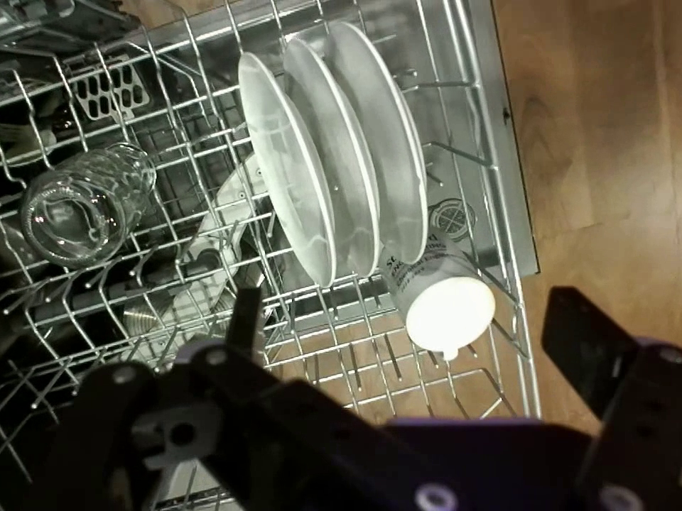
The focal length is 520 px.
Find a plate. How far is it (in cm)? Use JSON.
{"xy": [321, 101], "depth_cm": 37.3}
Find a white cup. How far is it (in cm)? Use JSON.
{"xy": [444, 300], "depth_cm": 44.8}
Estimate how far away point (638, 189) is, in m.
1.144
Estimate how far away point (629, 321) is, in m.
1.233
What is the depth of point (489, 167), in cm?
38.9
